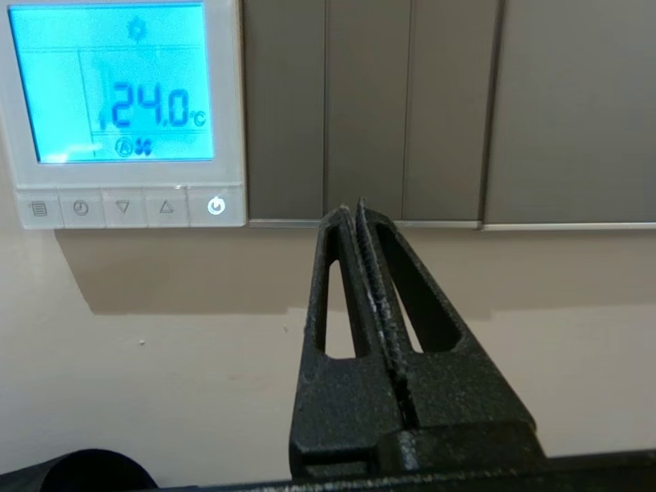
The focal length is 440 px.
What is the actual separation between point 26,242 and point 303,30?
138 millimetres

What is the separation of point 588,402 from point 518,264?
3.14 inches

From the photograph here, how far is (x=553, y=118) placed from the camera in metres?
0.158

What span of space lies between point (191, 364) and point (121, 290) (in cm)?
4.5

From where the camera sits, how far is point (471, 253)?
185 mm

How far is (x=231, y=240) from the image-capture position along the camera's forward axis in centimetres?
17.7

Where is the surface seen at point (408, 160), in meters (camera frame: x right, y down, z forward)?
(0.028, -0.030, 0.156)

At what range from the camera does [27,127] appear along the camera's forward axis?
141 millimetres

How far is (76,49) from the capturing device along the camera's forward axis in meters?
0.137

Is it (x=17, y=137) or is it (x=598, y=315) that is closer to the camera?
(x=17, y=137)

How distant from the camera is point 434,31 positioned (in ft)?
0.483

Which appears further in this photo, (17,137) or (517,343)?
(517,343)

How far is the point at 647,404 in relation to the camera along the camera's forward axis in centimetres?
21.2

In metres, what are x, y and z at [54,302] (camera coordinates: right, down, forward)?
(-0.118, 0.024, 0.181)

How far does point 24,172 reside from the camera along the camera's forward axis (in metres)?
0.147

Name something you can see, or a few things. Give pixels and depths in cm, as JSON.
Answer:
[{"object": "lit power key", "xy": [215, 206], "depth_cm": 15.5}]

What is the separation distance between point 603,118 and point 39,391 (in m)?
0.257
